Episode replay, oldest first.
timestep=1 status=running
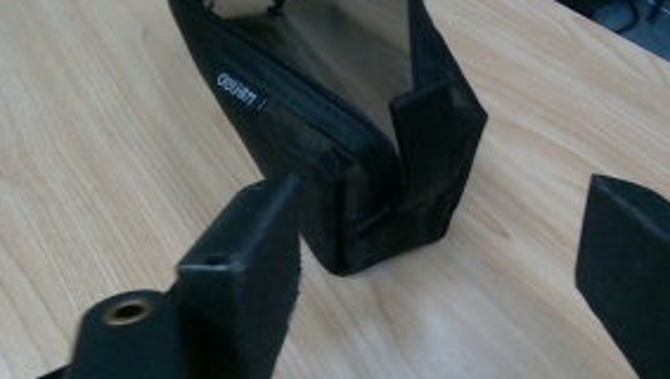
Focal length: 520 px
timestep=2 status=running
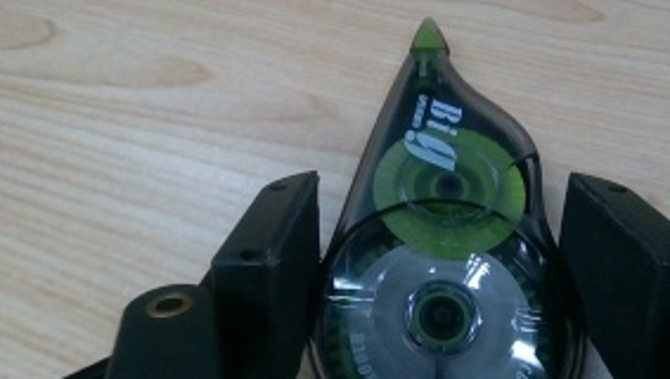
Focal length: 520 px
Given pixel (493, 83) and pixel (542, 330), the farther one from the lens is pixel (493, 83).
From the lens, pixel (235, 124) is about 0.133 meters away.
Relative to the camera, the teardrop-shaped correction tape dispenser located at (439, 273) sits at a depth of 0.077 meters.
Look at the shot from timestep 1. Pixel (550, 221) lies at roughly 0.219 meters from the camera.
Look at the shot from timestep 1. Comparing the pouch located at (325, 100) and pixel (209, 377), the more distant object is the pouch located at (325, 100).
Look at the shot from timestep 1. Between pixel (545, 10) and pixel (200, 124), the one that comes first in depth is pixel (200, 124).
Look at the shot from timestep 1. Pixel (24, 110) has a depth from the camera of 0.268 meters.
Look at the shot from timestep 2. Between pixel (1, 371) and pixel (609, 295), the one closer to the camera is pixel (609, 295).
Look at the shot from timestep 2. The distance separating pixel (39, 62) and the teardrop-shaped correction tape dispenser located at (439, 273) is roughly 0.130 meters.
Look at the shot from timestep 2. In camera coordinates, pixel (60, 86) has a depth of 0.145 meters.
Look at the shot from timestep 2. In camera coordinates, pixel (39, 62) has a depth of 0.150 meters.
